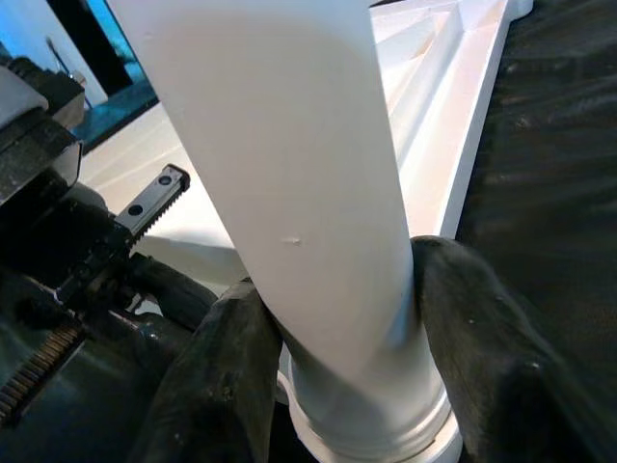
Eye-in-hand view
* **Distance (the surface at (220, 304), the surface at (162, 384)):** 0.8 inches
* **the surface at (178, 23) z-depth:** 2.2 inches
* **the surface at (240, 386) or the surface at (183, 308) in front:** The surface at (240, 386)
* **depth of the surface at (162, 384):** 2.5 inches
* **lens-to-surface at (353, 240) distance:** 2.7 inches
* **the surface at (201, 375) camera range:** 2.4 inches
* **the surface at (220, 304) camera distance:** 3.2 inches
